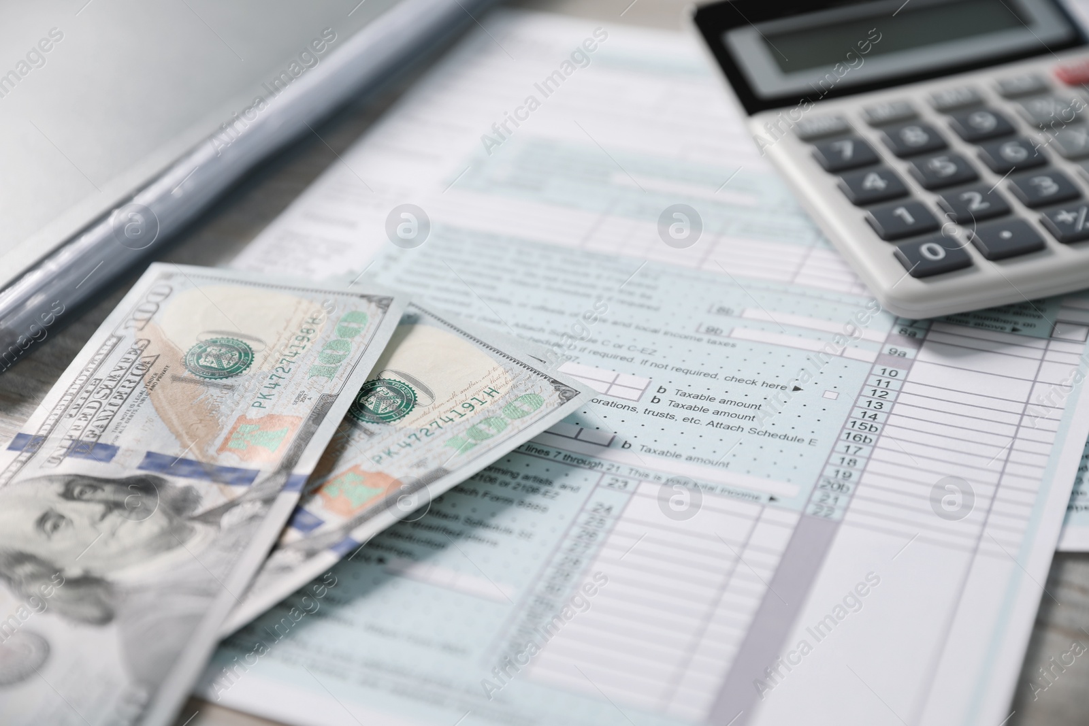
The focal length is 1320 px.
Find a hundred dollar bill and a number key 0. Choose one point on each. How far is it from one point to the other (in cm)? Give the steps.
Hundred dollar bill: pixel (413, 443), depth ~ 28.3 cm
Number key 0: pixel (932, 256), depth ~ 30.6 cm
Offset in the image plane ~ 12.6 cm
Depth offset = 30.6 - 28.3 = 2.3 cm
Total distance = sqrt(offset in the image plane**2 + depth offset**2) = sqrt(12.6**2 + 2.3**2) = 12.8 cm
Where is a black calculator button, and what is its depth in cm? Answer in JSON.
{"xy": [872, 186], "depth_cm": 32.6}
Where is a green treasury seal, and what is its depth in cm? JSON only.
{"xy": [219, 358], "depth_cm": 30.5}
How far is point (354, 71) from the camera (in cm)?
41.1
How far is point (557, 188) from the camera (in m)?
0.38
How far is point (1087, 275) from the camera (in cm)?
30.6
